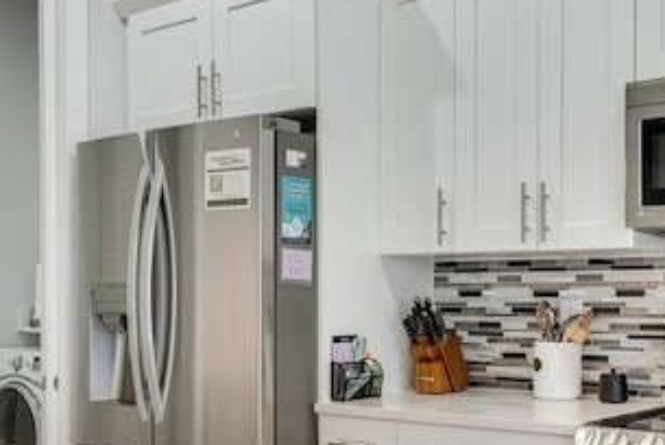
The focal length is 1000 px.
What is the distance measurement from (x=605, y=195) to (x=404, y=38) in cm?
88

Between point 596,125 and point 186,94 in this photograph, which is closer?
point 596,125

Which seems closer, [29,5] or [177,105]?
[177,105]

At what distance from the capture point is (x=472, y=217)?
3031 millimetres

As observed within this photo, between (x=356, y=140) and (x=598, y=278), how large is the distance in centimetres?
86

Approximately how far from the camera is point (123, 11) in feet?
11.9

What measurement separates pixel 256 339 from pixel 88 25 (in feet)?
4.47

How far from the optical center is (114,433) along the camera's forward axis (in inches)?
125

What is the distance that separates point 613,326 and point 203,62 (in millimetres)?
1581

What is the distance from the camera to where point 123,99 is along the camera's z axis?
3.64 m

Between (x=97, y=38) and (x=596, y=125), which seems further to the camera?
(x=97, y=38)

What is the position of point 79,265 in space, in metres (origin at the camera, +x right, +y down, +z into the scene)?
(-0.84, 0.14, 3.37)

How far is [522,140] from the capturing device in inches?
115

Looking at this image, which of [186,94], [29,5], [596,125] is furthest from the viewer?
[29,5]

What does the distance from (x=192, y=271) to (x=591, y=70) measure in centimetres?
129

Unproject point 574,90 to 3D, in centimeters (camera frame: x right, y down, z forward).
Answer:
(68, -37, 281)

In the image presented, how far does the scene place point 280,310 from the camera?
286 cm

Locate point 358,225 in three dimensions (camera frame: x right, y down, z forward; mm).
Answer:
(83, 12, 3120)

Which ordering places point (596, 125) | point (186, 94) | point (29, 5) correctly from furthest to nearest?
1. point (29, 5)
2. point (186, 94)
3. point (596, 125)

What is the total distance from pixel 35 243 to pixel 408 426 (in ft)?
9.12

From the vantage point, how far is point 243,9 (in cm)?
325

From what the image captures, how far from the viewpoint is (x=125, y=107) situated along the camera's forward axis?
143 inches

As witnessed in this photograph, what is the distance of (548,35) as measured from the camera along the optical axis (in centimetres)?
288
